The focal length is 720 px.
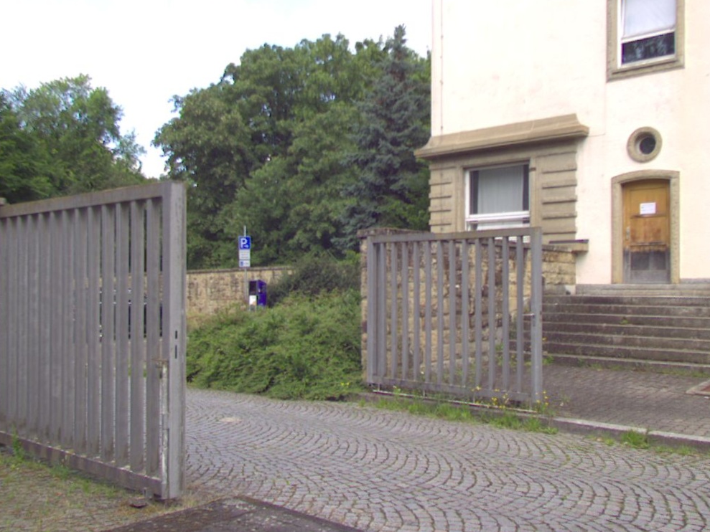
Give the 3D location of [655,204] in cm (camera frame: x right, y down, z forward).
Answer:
(612, -121, 1487)

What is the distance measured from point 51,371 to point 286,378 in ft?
17.8

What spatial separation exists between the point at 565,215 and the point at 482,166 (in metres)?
2.47

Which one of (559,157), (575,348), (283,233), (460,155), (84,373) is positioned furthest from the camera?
(283,233)

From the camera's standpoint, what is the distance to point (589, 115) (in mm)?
15626

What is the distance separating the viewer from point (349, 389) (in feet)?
34.7

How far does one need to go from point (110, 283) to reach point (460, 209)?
521 inches

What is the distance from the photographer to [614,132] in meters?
15.3

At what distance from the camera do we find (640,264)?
15041 millimetres

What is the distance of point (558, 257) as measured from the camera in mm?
15007

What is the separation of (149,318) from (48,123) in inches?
2775

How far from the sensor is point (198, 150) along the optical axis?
54785 mm

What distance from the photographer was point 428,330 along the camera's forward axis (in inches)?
385

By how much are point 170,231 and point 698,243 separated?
12.3m

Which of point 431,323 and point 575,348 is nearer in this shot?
point 431,323

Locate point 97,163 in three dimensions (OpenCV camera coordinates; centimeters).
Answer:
(-2471, -950, 6785)

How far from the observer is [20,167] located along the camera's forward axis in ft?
166

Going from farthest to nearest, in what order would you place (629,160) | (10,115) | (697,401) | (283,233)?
(10,115) → (283,233) → (629,160) → (697,401)

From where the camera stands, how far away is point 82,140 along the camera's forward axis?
231ft

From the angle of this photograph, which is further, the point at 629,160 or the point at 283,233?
the point at 283,233

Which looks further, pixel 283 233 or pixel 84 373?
pixel 283 233

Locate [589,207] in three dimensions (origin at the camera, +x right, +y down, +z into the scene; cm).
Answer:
(502, -122, 1557)

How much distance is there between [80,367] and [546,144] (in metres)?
12.9
